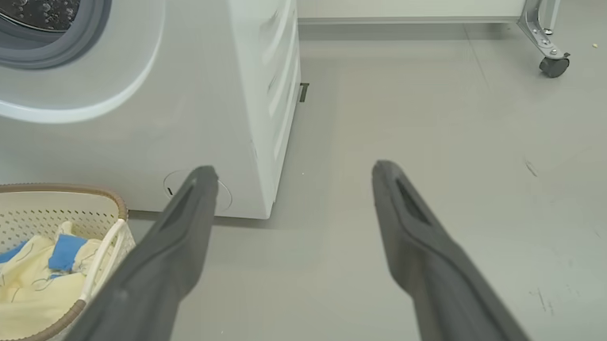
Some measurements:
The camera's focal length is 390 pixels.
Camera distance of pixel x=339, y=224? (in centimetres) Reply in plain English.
Maybe 66.6 centimeters.
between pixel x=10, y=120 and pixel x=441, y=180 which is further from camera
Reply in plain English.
Pixel x=441, y=180 is more distant.
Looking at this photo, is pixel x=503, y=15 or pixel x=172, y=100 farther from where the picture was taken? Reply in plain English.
pixel x=503, y=15
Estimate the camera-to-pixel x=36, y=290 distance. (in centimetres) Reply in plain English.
52.0 centimeters or so.
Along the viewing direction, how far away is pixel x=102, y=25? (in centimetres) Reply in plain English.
Close to 43.6 centimeters.
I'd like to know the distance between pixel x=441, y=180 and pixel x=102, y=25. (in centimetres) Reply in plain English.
I get 58.7 centimeters.
